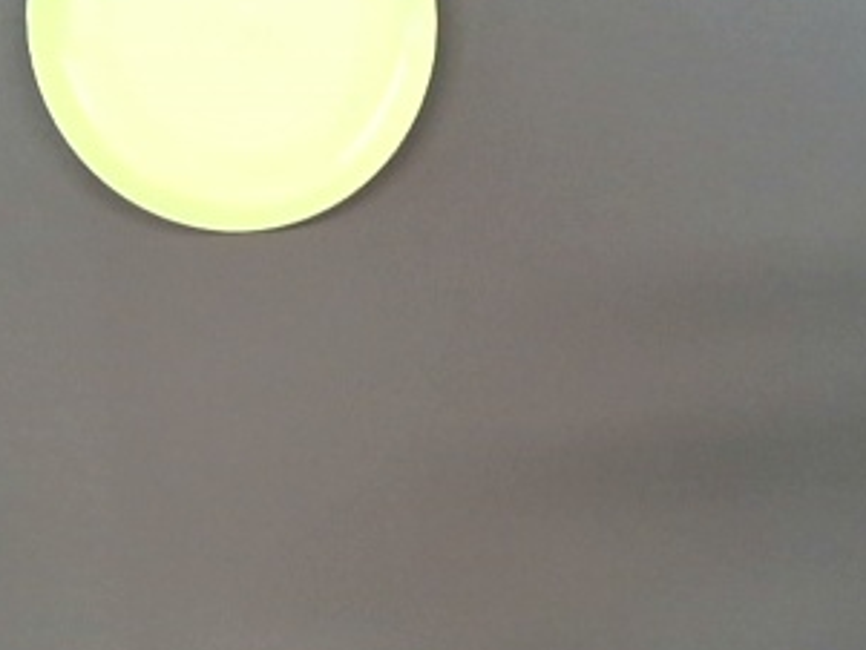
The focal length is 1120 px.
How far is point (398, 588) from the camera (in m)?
0.604
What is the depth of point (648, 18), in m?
0.520
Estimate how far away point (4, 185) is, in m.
0.538
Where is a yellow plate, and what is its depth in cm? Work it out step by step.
Position in the image: (231, 18)
Edge pixels: (27, 18), (438, 18)
Span in the image = 438 - 27 = 411 px
True span ≈ 18.6 cm
Depth = focal length · true span / span in the image = 1120 · 18.6 / 411 = 50.7 cm
